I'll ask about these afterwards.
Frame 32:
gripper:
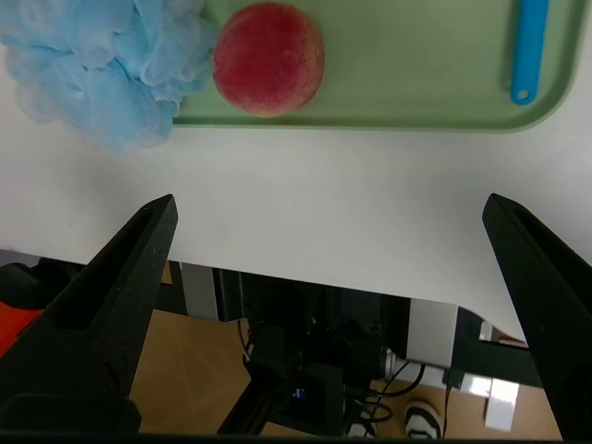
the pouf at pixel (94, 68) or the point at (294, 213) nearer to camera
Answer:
pouf at pixel (94, 68)
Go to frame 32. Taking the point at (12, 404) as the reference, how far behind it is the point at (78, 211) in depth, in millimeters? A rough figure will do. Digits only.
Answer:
387
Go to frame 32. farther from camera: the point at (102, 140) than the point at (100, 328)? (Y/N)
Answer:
Y
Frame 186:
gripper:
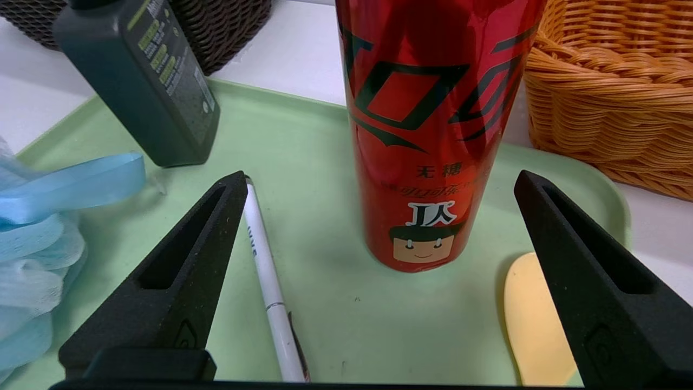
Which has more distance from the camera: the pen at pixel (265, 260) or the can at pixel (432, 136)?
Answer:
pen
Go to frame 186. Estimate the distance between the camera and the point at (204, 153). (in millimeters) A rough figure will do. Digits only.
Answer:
242
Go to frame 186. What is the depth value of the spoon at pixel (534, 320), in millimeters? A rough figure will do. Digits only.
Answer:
157
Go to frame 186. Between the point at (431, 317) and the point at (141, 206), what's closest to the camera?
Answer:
point at (431, 317)
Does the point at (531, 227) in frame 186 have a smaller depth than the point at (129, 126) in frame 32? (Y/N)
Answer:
Y
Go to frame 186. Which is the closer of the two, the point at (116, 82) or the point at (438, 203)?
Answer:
point at (438, 203)
